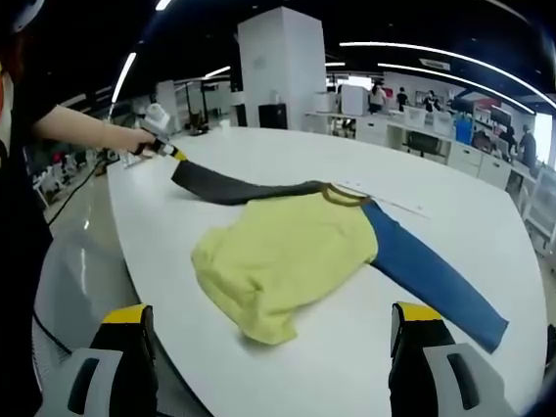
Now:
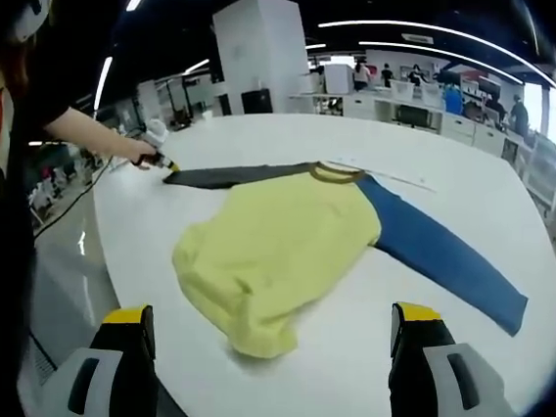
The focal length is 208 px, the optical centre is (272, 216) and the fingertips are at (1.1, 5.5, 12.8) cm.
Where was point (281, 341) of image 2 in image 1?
[283, 332]
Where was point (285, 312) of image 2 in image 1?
[289, 309]
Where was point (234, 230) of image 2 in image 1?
[249, 239]
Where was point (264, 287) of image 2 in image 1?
[273, 286]
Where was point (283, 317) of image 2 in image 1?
[285, 313]
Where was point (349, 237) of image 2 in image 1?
[349, 253]
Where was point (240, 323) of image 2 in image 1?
[250, 314]
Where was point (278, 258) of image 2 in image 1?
[286, 265]
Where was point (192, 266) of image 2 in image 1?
[211, 264]
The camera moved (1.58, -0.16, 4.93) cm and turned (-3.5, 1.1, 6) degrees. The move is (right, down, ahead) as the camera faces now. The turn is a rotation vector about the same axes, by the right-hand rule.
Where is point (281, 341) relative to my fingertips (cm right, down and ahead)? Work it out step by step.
Same point in image 1: (283, 332)
Lens distortion: too large to triangulate
Depth ≈ 18.2 cm
Right of the camera ≈ 0.9 cm
Down from the camera ≈ 12.6 cm
Offset = (right, down, depth) − fingertips = (0.9, 12.6, 18.2) − (1.1, 5.5, 12.8) = (-0.2, 7.1, 5.4) cm
If I closed now, would that point be between the fingertips? no
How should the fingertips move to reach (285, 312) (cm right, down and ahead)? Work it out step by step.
Same point in image 1: (289, 309)
Lens distortion: small
Without the rotation = (289, 309) rotated by (3.5, -1.1, -6) degrees = (293, 292)
Disparity in y = 292 − 312 = -20 px
Pixels from centre = 292 − 216 = 76 px
Depth = (focal length × move down − pixels from centre × move ahead) ÷ disparity = (208 × (-0.16) − 76 × 4.93) ÷ (-20) = (-33.28 − 374.68) ÷ (-20) = -407.96 ÷ (-20) = 20.4 cm
Right of the camera ≈ 1.4 cm
Down from the camera ≈ 10.2 cm
Offset = (right, down, depth) − fingertips = (1.4, 10.2, 20.4) − (1.1, 5.5, 12.8) = (0.3, 4.7, 7.6) cm
If I closed now, would that point be between the fingertips? no
